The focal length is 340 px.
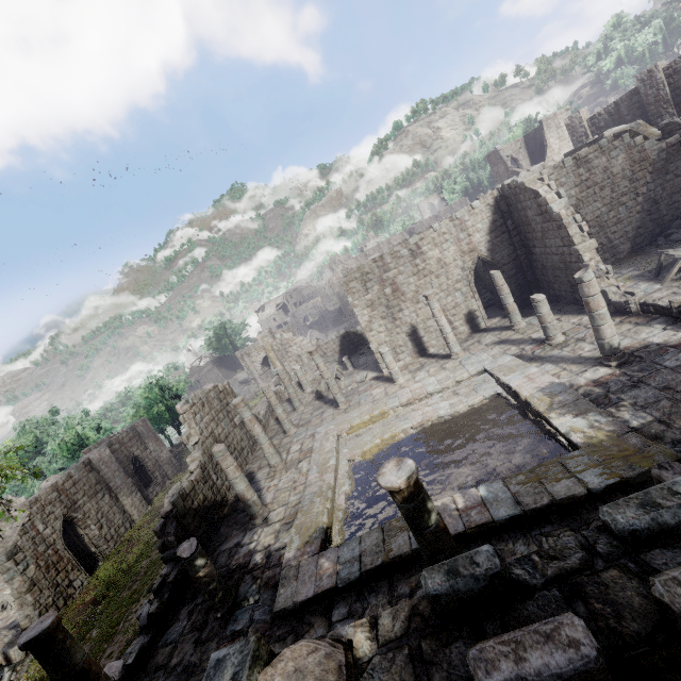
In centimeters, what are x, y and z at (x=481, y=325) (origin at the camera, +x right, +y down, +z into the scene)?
(869, -95, 2098)

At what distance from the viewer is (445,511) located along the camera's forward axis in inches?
338

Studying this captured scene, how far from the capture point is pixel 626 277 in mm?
16922

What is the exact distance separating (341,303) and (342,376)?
44.4 meters

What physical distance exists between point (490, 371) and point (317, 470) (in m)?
8.36

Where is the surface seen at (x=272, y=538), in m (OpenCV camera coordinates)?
(-2.34, 6.88, 11.80)

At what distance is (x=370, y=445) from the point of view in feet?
48.9

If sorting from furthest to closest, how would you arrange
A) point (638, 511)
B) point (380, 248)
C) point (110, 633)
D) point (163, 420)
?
point (380, 248), point (163, 420), point (110, 633), point (638, 511)

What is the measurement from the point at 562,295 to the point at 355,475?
14.2 metres

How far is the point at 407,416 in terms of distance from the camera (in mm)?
15602

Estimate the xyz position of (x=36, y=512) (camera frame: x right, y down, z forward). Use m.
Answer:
(-17.15, 9.70, 19.22)

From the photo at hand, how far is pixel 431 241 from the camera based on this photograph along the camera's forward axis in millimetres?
20125

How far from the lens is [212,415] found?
17.9m

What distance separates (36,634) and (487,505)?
9023mm

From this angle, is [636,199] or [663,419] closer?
[663,419]

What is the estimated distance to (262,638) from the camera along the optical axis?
2.55 m

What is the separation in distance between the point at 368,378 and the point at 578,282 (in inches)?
533

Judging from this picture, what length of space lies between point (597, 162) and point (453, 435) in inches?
700

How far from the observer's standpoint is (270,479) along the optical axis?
16.0m

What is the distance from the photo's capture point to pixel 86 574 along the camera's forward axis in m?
20.1

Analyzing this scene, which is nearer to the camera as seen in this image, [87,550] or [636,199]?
[636,199]

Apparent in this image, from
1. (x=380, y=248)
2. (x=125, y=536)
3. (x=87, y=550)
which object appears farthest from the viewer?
(x=380, y=248)

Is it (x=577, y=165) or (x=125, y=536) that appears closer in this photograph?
(x=577, y=165)
